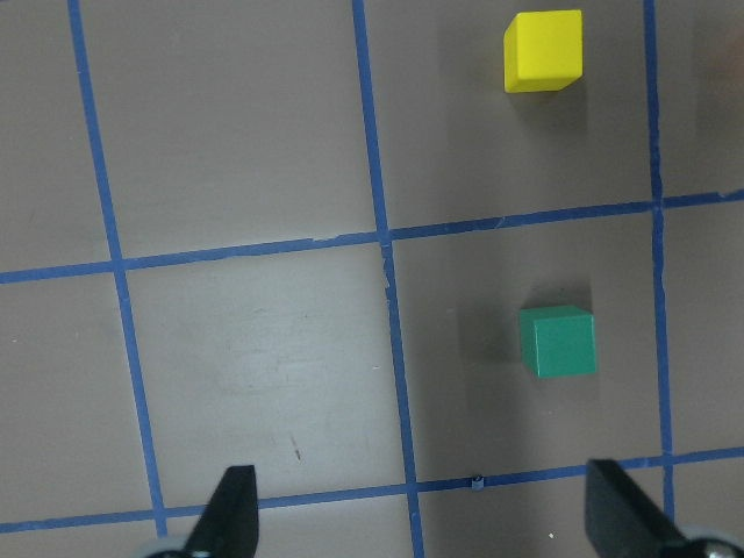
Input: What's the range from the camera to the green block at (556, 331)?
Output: About 43.9 cm
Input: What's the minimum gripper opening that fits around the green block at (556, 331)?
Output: About 5.9 cm
